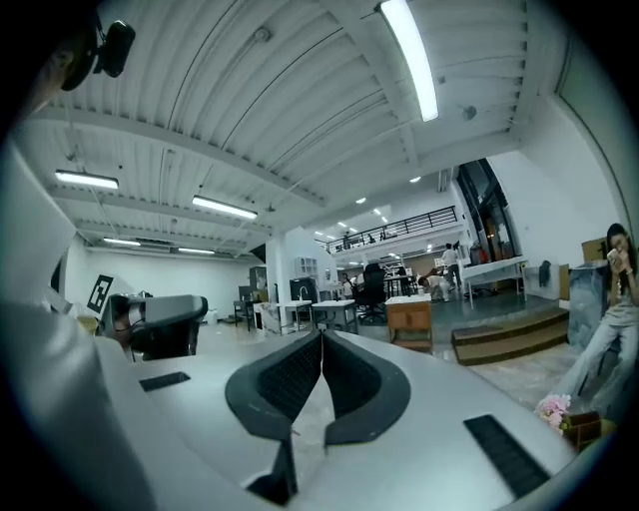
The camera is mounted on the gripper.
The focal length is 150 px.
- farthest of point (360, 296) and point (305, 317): Point (305, 317).
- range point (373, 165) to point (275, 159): 5.0 feet.
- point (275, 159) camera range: 6.0 feet.
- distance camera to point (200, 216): 8.8 feet.
